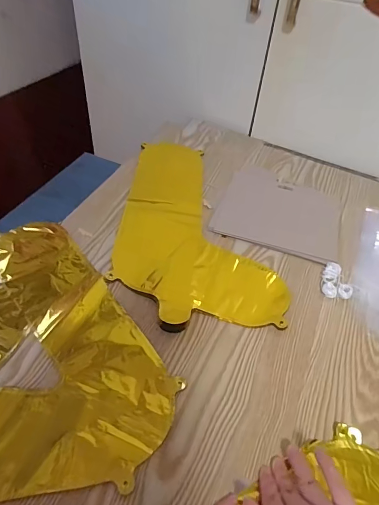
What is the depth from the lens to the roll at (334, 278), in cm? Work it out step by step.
Edge pixels: (332, 262), (332, 299)
True span across the view: about 5.3 cm
Span in pixels = 299 - 262 = 37 px
Focal length: about 360 px
Depth = focal length * true span / span in pixels = 360 * 5.3 / 37 = 51.6 cm
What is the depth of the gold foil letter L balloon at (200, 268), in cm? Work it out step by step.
Edge pixels: (142, 145), (258, 327)
True span across the view: about 34.4 cm
Span in pixels = sqrt((258 - 142)^2 + (327 - 145)^2) = 216 px
Depth = focal length * true span / span in pixels = 360 * 34.4 / 216 = 57.3 cm
